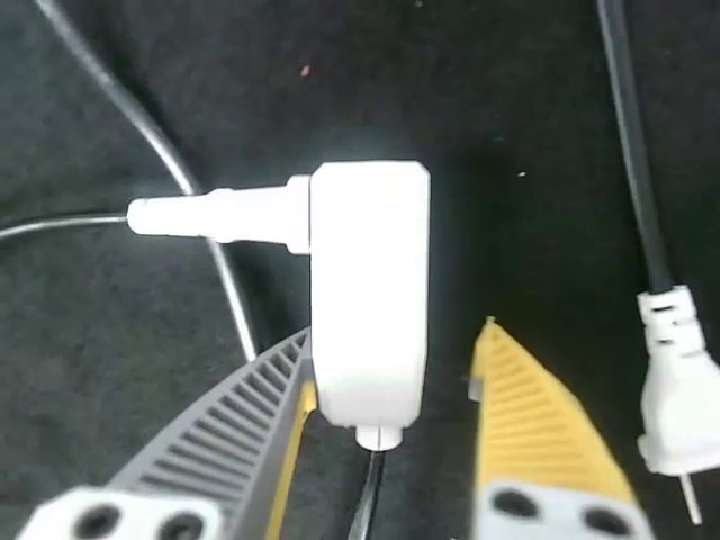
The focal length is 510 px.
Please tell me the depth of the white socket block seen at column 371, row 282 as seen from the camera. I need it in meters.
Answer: 0.097 m.
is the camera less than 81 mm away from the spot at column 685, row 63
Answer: No.
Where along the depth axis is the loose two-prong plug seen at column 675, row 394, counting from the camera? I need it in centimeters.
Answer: 11.2 cm.
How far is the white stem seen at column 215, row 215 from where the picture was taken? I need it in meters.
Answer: 0.109 m.
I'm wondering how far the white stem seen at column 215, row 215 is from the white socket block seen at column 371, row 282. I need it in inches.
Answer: 1.5 in.
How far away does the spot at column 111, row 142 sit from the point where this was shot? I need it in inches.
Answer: 4.9 in.
